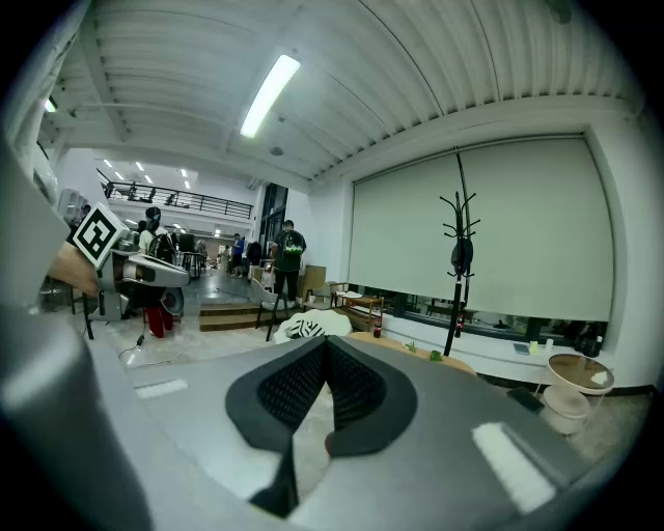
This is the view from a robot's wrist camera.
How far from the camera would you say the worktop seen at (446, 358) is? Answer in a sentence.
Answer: Looking through the camera, the worktop seen at (446, 358) is about 0.82 metres away.
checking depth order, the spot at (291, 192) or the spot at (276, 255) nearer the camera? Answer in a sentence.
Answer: Out of the spot at (291, 192) and the spot at (276, 255), closest to the camera is the spot at (276, 255).
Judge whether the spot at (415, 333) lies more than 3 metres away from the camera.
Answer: No.
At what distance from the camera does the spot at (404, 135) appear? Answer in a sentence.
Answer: From where the picture was taken, the spot at (404, 135) is about 1.67 metres away.
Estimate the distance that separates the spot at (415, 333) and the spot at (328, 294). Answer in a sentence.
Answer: Between the spot at (415, 333) and the spot at (328, 294), the distance is 1.43 metres.
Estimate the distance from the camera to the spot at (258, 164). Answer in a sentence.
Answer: The distance between the camera and the spot at (258, 164) comes out to 2.59 metres.
